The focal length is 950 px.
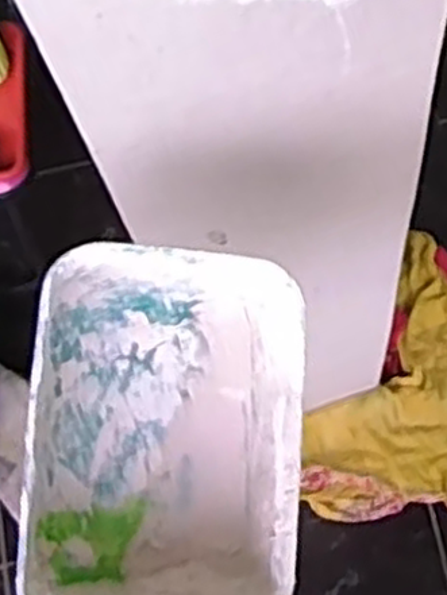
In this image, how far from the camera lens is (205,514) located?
1.853 feet

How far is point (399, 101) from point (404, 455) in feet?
2.56

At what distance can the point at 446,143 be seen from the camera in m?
1.50

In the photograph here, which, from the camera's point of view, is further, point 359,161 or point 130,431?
point 359,161

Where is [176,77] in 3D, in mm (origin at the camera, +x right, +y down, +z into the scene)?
(-27, -128, 562)

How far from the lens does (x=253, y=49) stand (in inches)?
21.69

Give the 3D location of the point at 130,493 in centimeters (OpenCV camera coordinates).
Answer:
(-5.3, 11.4, 56.1)

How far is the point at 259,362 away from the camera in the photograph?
1.890ft

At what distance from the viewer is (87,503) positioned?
1.820 feet

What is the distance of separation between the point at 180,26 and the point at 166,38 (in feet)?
0.04

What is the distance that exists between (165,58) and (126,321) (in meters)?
0.15

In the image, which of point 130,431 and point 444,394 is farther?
point 444,394

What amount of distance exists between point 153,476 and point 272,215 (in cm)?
27.2

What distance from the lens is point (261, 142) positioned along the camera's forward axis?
65.9 centimetres

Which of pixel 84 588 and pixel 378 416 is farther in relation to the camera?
pixel 378 416

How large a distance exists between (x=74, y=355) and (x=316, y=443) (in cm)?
82.8

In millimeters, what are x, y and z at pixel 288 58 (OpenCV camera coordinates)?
(39, -141, 565)

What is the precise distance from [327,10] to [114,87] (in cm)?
12.9

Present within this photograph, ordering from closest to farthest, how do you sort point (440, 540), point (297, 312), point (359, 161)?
point (297, 312) < point (359, 161) < point (440, 540)

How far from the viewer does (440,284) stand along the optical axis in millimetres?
1384

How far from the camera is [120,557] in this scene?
55.4 centimetres

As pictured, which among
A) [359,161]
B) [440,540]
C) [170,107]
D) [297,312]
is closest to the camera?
[297,312]

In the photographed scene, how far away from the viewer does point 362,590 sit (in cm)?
127.4
